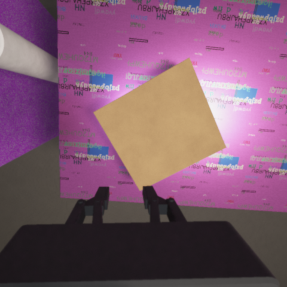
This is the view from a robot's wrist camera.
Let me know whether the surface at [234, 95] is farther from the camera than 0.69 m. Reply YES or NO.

NO

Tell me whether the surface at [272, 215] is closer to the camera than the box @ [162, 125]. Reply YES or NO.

NO

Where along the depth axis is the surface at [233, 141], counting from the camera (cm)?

about 43.2 cm

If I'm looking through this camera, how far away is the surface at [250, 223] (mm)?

about 1557 mm

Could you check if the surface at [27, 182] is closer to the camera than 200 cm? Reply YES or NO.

YES

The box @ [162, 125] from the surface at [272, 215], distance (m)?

about 1.743 m

